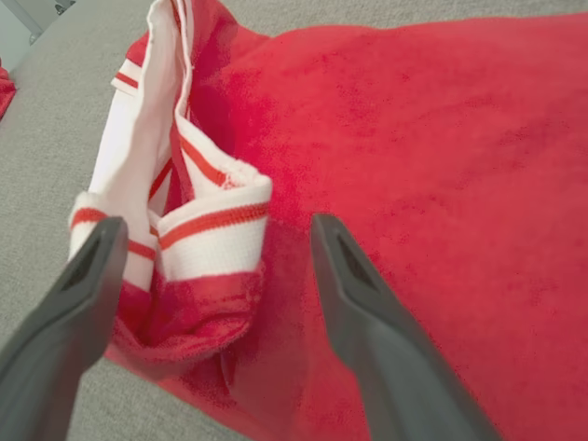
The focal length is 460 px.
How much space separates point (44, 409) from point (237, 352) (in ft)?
0.30

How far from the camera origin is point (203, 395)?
157mm

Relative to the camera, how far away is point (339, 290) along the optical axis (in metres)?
0.09

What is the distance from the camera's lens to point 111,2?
17.55 inches

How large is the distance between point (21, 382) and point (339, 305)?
55 mm

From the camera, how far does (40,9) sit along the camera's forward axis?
103.2 cm

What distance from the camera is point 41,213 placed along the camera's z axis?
276 mm

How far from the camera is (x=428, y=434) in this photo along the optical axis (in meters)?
0.07

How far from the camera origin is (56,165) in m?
0.30

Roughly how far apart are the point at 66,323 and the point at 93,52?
376 mm

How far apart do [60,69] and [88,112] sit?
12.5 cm

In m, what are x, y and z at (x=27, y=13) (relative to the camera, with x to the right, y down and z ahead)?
(-0.643, -0.507, 0.996)

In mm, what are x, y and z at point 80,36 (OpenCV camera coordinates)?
(-213, -187, 426)

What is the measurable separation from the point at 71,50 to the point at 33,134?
4.83 inches

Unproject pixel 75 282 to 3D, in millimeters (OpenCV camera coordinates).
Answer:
(-41, 12, 82)

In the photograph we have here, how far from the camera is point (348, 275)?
9.2 cm

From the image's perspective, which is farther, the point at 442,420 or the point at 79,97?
the point at 79,97

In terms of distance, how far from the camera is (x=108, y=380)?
191 mm

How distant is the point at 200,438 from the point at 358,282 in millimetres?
106

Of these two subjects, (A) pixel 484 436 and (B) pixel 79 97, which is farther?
(B) pixel 79 97
